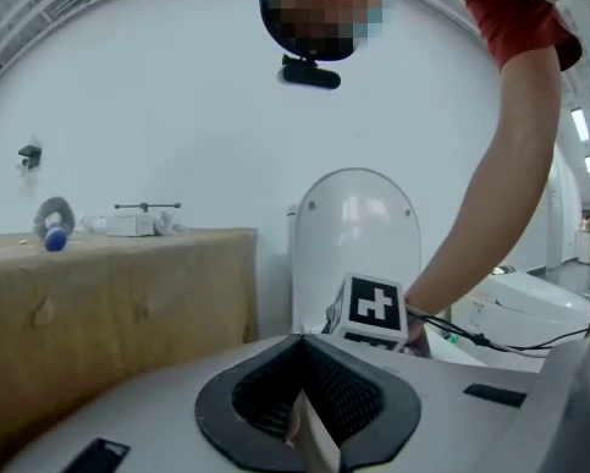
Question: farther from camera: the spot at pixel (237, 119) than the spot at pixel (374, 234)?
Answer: yes

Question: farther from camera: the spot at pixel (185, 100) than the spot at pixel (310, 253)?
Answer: yes

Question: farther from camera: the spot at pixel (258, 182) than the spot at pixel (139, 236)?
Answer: yes

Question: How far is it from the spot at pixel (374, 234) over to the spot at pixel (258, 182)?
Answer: 410 mm

